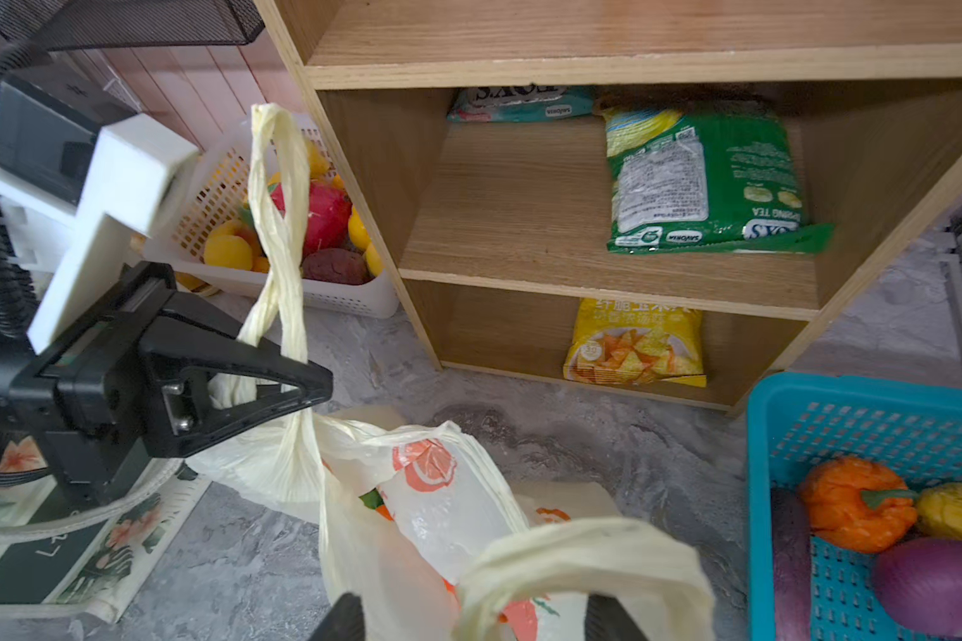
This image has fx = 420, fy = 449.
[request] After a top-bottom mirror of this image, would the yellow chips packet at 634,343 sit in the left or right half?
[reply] Right
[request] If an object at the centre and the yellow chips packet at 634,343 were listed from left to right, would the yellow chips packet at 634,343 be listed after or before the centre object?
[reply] After
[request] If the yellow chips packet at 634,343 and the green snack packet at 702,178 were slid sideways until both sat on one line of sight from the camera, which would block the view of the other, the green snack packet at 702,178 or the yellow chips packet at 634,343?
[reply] The green snack packet
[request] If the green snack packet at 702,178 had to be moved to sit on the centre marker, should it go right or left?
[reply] Left
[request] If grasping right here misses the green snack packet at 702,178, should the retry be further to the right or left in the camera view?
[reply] Right
